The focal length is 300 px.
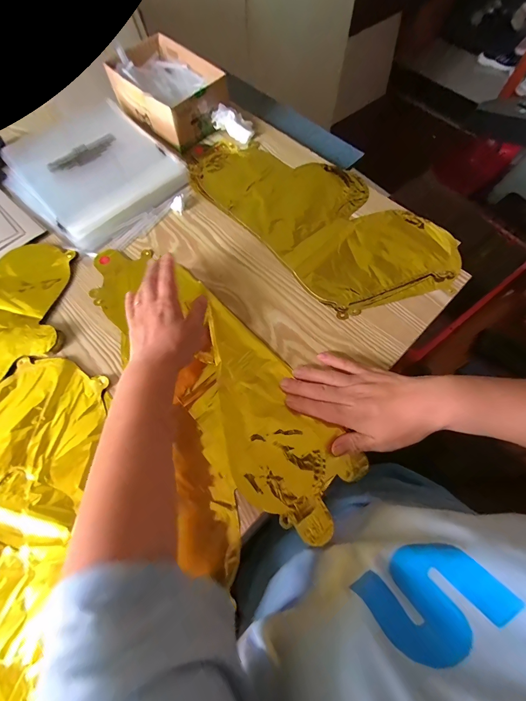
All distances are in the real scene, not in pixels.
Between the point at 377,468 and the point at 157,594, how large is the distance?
383mm

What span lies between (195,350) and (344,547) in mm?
244

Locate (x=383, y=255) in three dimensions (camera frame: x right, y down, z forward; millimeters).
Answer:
(176, -139, 445)

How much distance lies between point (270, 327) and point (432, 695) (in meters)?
0.333

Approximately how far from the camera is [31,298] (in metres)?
0.424

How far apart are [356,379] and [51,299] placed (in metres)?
0.420

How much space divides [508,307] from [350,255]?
51.2 cm

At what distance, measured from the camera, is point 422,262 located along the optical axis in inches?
17.22

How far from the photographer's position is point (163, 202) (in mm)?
495

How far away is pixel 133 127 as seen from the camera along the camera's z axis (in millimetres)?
527

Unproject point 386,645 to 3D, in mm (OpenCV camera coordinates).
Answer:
(68, 164, 169)

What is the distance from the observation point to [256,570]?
415 mm

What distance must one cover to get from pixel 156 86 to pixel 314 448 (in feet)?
2.113

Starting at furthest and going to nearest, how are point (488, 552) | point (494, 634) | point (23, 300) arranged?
point (23, 300) > point (488, 552) > point (494, 634)

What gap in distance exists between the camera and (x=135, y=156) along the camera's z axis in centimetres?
51.3

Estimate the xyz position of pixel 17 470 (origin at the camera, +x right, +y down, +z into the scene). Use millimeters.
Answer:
(-277, 134, 342)

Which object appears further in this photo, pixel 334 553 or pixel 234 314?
pixel 234 314

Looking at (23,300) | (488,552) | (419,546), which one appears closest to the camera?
(488,552)

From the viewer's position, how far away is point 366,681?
6.16 inches

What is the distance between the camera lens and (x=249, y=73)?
3.203ft

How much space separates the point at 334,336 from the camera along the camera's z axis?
0.399m

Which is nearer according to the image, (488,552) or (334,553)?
(488,552)

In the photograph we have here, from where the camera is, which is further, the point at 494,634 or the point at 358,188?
the point at 358,188
